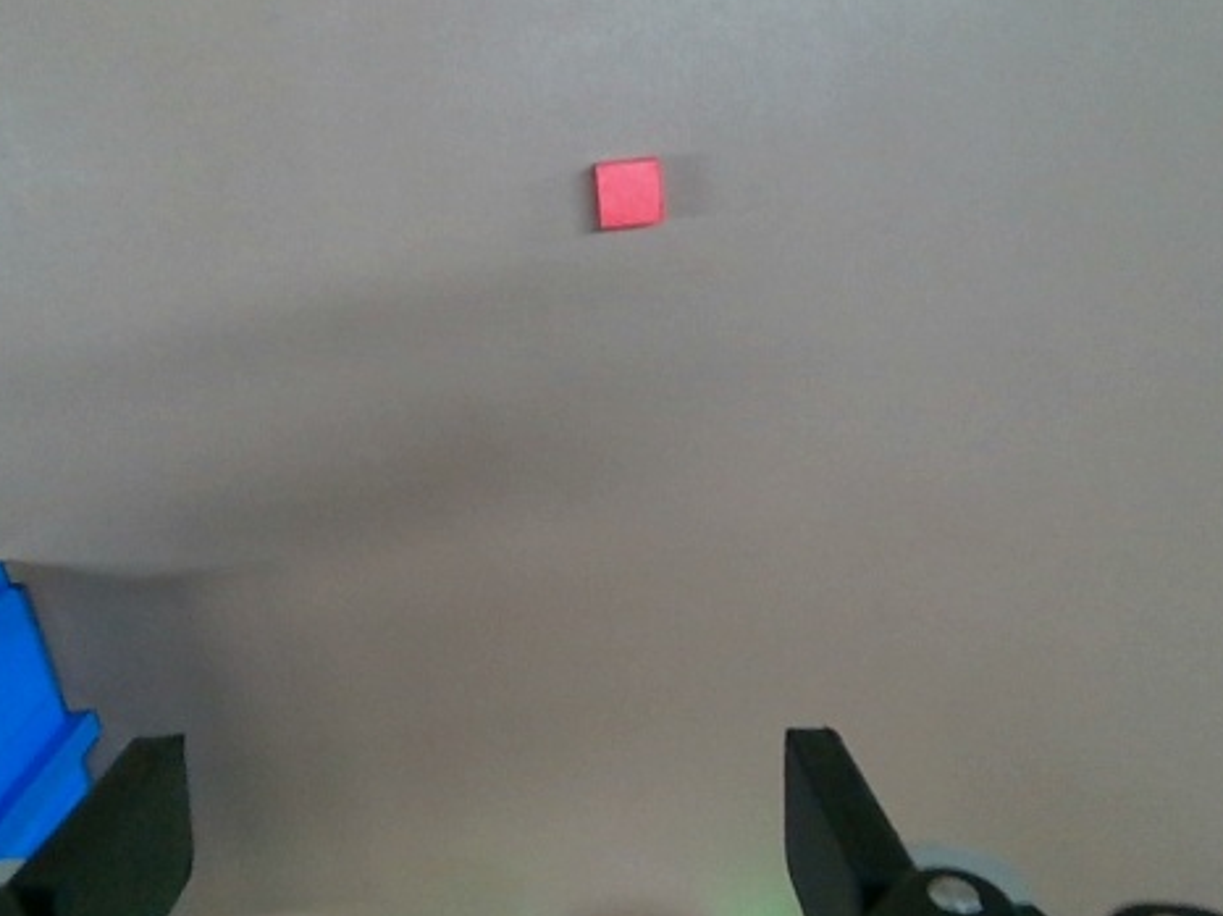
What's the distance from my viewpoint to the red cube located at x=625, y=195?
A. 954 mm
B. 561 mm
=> B
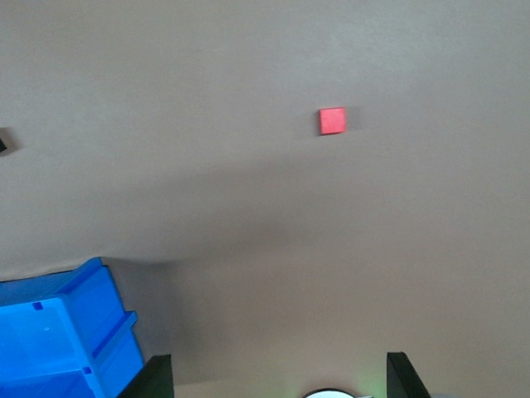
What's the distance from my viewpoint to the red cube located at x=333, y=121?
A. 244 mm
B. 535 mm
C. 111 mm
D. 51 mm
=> B
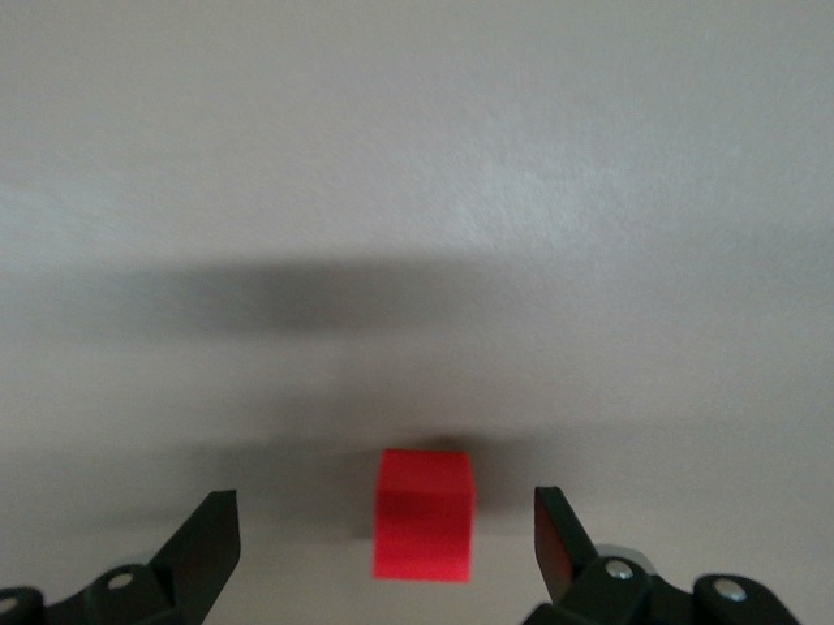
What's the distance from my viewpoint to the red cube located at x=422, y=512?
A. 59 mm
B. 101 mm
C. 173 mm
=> C
